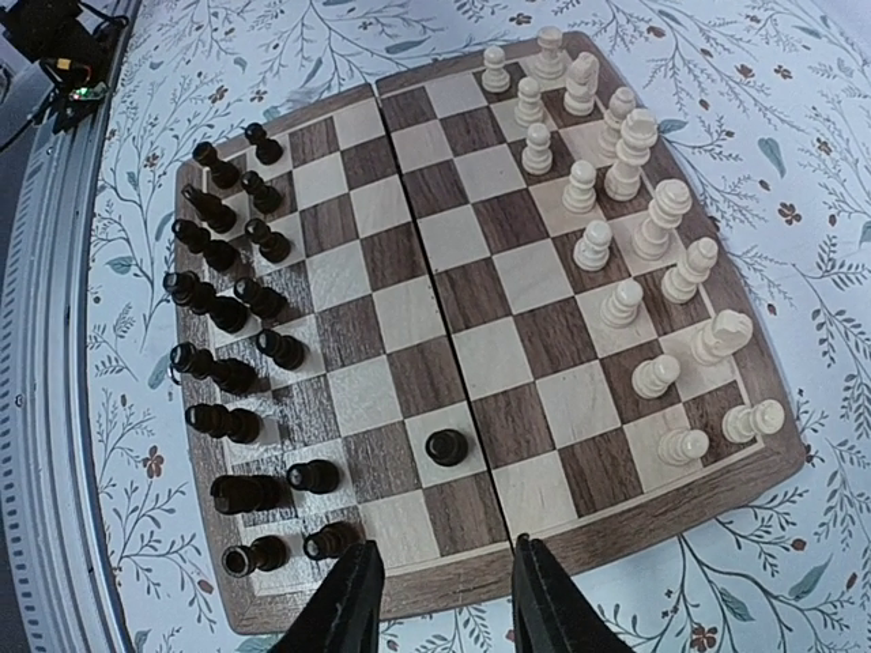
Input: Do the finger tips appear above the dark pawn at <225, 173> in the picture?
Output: No.
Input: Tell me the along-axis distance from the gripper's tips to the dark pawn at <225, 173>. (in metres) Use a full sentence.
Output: The axial distance from the jaws to the dark pawn at <225, 173> is 0.20 metres.
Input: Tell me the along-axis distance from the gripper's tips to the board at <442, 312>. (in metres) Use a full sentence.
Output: The axial distance from the jaws to the board at <442, 312> is 0.13 metres.
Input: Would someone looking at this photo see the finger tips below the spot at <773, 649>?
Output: No.
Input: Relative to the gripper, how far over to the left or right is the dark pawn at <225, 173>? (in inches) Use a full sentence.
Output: In the left-right direction, the dark pawn at <225, 173> is displaced from the claw by 5 inches left.
